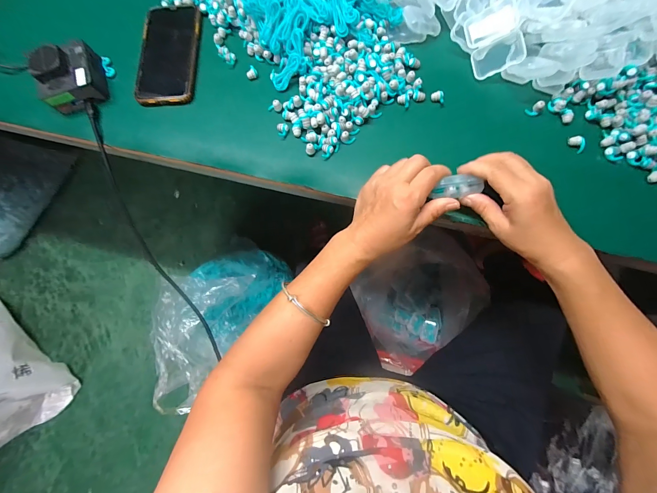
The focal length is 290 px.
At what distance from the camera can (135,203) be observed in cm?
109.9

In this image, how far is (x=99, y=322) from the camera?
1041 mm

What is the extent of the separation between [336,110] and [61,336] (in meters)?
1.260

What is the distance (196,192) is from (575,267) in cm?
115.9

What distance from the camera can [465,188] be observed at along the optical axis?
0.317m

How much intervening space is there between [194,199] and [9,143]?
1.909ft

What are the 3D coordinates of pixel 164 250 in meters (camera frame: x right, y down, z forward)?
(-0.622, 0.015, 1.106)

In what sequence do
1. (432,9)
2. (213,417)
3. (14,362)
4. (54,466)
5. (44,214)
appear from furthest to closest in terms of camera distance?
1. (44,214)
2. (54,466)
3. (14,362)
4. (432,9)
5. (213,417)

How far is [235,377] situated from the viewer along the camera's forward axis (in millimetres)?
266

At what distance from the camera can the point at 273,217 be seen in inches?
40.42

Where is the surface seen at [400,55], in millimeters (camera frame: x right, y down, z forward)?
(95, -250, 382)

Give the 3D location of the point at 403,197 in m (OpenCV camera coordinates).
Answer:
(0.076, -0.049, 0.294)

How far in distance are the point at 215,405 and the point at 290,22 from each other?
1.419 ft

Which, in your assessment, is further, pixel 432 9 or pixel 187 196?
pixel 187 196

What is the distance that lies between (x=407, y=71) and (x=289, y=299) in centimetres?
32.8

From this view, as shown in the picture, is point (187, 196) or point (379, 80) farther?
point (187, 196)

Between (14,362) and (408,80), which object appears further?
(14,362)

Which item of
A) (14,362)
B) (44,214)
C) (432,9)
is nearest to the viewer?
(432,9)

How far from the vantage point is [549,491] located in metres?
0.613

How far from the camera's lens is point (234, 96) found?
398 millimetres

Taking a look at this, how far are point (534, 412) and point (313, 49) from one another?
0.609 metres

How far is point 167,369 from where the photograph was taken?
63.7 centimetres

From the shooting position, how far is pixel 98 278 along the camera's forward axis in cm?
109.8
